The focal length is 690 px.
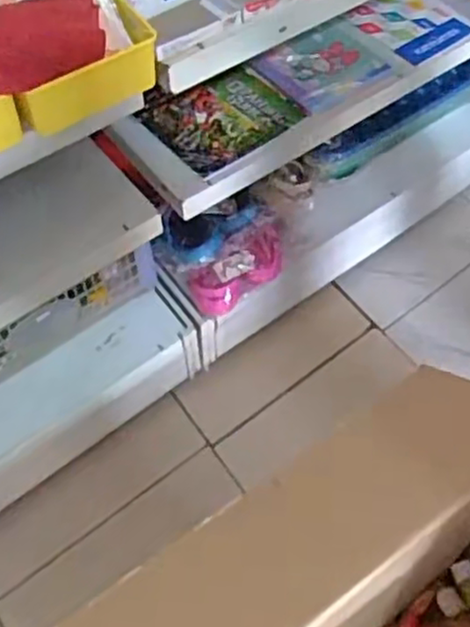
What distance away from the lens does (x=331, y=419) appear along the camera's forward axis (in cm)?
131.4

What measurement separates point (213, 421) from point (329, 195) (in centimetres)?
45.8

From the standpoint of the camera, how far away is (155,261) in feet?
3.817

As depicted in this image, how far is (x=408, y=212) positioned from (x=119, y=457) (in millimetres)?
727

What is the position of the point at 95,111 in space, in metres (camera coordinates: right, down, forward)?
(-0.152, -0.220, 0.726)

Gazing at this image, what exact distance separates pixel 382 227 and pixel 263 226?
32.1 centimetres

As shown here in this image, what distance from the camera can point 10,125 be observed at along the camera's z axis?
0.676m

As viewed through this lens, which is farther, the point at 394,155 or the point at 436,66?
the point at 394,155

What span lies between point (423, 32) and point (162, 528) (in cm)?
96.8

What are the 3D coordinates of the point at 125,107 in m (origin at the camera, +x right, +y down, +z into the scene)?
(-0.124, -0.233, 0.754)

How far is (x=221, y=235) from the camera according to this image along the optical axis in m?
1.101

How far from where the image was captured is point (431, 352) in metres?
1.375

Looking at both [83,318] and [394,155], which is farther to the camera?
[394,155]

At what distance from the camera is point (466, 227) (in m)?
1.521

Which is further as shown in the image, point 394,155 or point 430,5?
point 394,155

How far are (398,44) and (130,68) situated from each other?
64.0 cm

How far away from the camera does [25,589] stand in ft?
3.853

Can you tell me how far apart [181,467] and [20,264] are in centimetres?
50.8

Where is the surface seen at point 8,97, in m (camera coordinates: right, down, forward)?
(-0.217, -0.208, 0.641)

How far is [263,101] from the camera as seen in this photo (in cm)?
107.5

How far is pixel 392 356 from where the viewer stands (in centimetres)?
137.0
